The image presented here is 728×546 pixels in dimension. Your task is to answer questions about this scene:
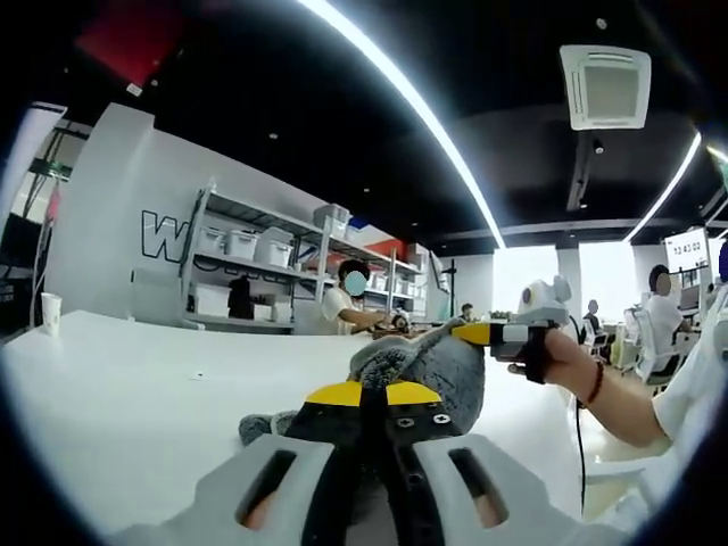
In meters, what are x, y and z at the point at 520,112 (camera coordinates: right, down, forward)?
(1.654, -1.749, 1.769)

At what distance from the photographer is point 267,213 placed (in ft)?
7.495

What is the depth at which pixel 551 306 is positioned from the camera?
0.267 meters

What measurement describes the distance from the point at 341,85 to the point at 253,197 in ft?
5.607

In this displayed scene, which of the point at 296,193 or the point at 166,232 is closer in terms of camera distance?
the point at 166,232

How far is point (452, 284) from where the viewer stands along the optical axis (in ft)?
7.325

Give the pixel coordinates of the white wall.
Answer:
(125, 245)

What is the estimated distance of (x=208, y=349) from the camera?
1.911 feet

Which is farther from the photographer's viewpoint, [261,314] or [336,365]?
[261,314]

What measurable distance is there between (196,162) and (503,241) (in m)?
5.760

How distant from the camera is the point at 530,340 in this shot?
0.840ft

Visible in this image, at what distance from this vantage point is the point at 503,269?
16.141ft

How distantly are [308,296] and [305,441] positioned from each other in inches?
126.87

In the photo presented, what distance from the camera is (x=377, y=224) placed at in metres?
4.630

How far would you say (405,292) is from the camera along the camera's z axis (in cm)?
450.4

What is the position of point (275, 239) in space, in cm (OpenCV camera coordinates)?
(-94.1, -34.3, 230.8)

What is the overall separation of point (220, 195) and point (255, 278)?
43.39 inches

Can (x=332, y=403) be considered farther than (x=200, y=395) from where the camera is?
No
